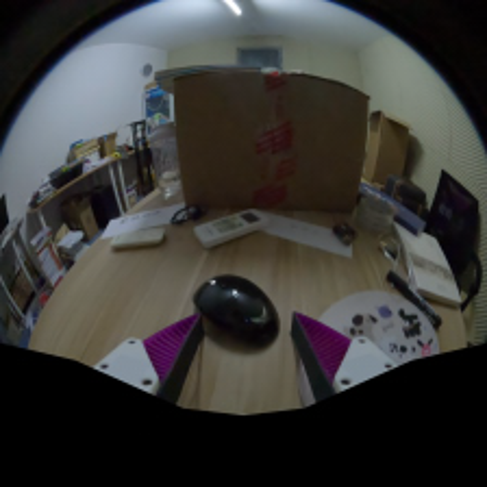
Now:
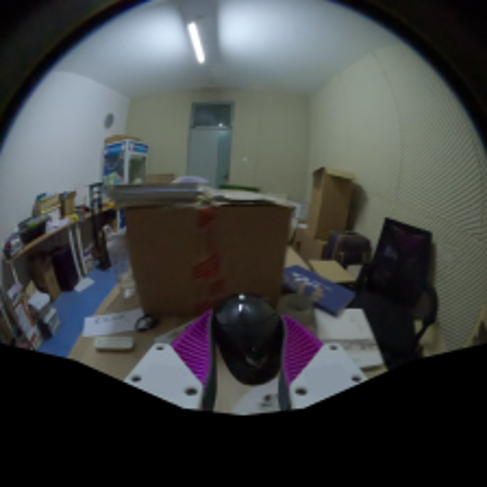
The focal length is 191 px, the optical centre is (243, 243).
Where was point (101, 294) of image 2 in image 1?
hidden
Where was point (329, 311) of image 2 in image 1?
[409, 228]
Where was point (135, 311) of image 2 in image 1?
[175, 206]
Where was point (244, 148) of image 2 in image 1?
hidden
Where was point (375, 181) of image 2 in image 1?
[429, 136]
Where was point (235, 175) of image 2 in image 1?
hidden
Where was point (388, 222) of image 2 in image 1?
[444, 176]
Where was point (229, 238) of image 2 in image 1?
[303, 107]
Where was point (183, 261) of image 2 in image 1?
[246, 130]
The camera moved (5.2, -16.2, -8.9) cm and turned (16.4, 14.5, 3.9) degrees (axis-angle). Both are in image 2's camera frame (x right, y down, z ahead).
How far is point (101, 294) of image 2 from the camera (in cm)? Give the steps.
In image 1: hidden, so can't triangulate
Depth by eye ≈ 151.3 cm
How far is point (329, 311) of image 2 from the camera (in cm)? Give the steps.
In image 1: (409, 228)
Lens distortion: too large to triangulate
Depth by eye ≈ 50.8 cm
